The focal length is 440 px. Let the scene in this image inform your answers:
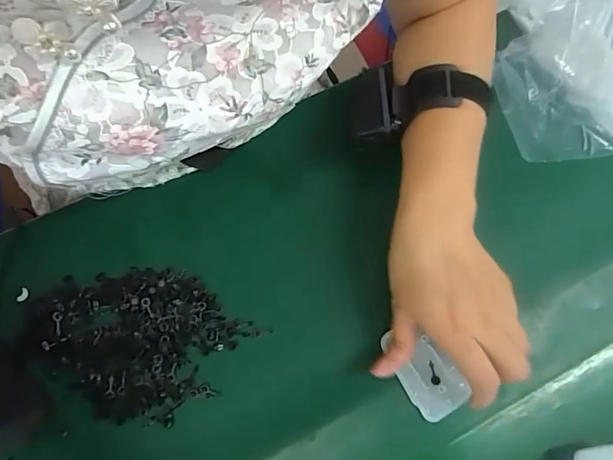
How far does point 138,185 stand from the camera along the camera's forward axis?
366mm

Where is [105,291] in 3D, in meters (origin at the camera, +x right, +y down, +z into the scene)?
(-0.157, 0.048, 0.345)

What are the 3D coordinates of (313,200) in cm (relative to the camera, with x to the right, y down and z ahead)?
(0.6, -2.5, 36.9)

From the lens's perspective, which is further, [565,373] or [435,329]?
[565,373]

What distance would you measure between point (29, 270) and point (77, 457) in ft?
0.474

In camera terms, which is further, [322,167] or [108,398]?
[322,167]

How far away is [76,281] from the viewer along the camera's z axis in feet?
1.136

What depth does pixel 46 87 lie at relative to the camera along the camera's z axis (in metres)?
0.210

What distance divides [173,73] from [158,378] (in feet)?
0.707

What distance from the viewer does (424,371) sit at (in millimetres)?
326

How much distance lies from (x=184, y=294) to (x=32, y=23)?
20.7cm

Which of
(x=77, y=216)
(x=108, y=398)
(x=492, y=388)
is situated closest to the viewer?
(x=492, y=388)

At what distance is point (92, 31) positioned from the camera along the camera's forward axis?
20.9 cm

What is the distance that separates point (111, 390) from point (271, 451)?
0.124 metres

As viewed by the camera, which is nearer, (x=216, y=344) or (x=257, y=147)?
(x=216, y=344)

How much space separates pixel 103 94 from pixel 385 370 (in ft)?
0.788

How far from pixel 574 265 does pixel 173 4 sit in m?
0.346

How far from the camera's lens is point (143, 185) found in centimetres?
36.7

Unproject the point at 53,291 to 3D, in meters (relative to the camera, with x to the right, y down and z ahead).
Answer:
(-0.198, 0.048, 0.345)

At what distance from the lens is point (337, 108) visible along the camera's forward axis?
0.364 m

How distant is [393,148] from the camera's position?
1.158ft

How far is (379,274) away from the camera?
0.349 meters

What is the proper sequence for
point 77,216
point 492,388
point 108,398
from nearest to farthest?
point 492,388, point 108,398, point 77,216
